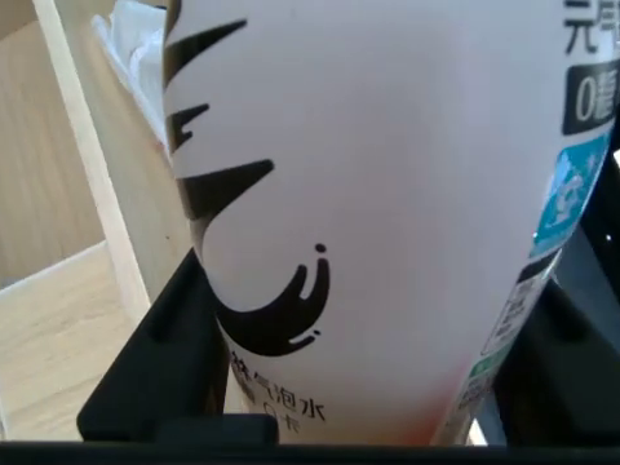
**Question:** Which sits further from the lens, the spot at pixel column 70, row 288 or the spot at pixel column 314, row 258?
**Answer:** the spot at pixel column 70, row 288

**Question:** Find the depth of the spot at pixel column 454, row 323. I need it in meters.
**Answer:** 0.064 m

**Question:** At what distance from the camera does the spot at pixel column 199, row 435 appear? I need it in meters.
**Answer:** 0.061 m

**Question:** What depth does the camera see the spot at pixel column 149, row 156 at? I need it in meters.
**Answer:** 0.394 m

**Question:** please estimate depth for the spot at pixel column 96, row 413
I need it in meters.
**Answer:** 0.067 m

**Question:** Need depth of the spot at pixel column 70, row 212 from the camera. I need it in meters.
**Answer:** 0.933 m

